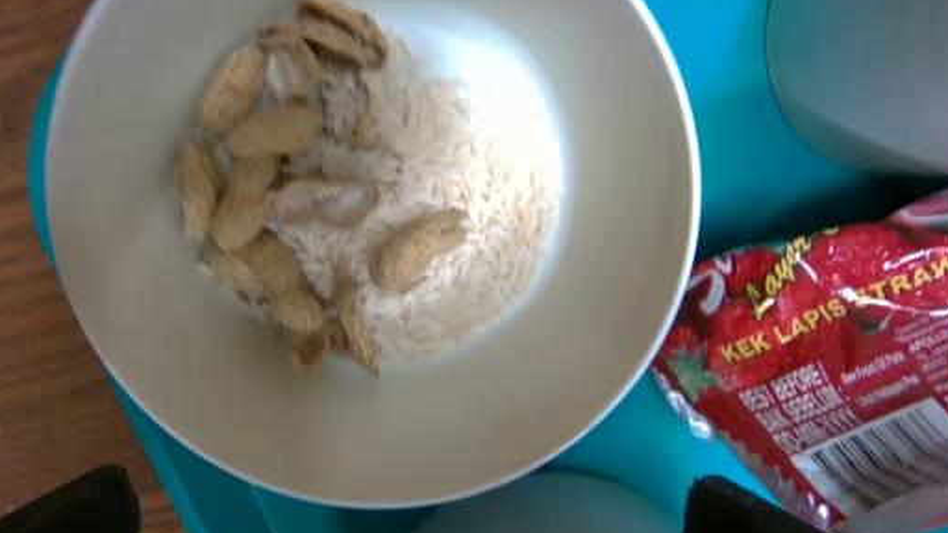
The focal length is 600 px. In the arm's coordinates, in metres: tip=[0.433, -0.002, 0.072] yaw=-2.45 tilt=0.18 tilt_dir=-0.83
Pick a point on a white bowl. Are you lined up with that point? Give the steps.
White bowl: pixel (417, 437)
Going straight down, the gripper lands at: (411, 346)
Gap right in the picture ≈ 0.002 m
Gap up in the picture ≈ -0.015 m
Picture right, in the arm's axes = (cos(yaw), sin(yaw)) = (cos(-2.45), sin(-2.45)) = (-0.770, -0.638)
Picture up, in the arm's axes = (-sin(yaw), cos(yaw)) = (0.638, -0.770)
Move = gap right * picture right + gap up * picture up = 0.002 * (-0.770, -0.638) + (-0.015) * (0.638, -0.770) = (-0.011, 0.010) m
New position = tip + move = (0.433, -0.002) + (-0.011, 0.010) = (0.422, 0.008) m
Length of the move = sqrt((-0.011)^2 + 0.010^2) = 0.015 m
Lined up (within 0.02 m)? 0.015 < 0.02, so yes
